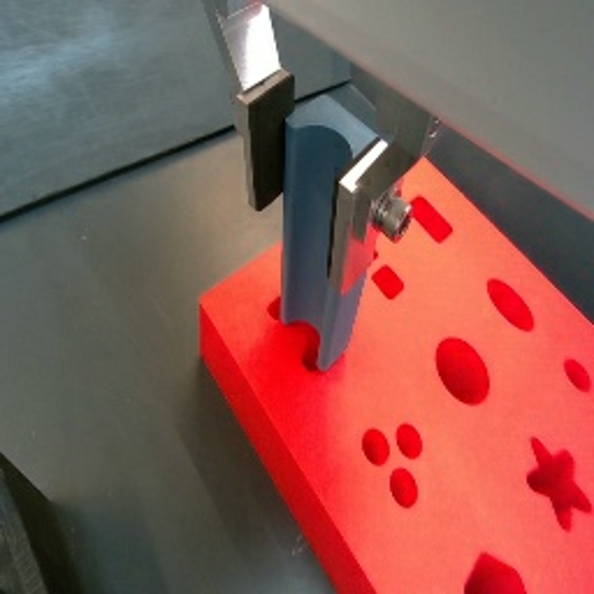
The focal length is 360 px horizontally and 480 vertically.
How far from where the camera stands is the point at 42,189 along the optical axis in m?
0.278

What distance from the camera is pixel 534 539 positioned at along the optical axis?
18.5 cm

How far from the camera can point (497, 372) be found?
229 millimetres

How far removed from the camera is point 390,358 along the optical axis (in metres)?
0.219

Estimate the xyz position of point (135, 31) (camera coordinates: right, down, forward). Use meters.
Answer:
(-0.133, -0.172, 0.309)

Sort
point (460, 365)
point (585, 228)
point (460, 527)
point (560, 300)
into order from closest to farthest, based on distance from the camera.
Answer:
point (460, 527), point (460, 365), point (560, 300), point (585, 228)

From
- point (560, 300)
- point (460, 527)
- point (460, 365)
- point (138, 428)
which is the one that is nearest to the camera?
point (460, 527)

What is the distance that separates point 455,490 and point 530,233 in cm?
25.6

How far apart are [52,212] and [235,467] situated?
209 mm

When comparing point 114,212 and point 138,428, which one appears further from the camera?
point 114,212

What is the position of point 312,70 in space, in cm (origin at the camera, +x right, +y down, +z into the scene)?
(2.5, -19.7, 41.8)

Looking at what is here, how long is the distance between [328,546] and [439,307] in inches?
5.35

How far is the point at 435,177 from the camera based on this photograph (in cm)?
31.2

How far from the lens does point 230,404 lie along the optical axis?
0.779 feet

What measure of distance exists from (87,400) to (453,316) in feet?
0.790

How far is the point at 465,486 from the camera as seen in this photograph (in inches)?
7.52

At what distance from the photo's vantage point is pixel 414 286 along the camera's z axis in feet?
0.818

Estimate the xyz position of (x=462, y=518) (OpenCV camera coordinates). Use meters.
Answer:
(0.088, 0.085, 0.183)

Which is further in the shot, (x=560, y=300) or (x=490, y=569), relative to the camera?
(x=560, y=300)

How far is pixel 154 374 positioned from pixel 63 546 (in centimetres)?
8.4

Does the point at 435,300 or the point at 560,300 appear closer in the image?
the point at 435,300

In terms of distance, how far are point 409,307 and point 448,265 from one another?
0.165 ft

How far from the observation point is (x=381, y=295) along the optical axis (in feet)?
0.787
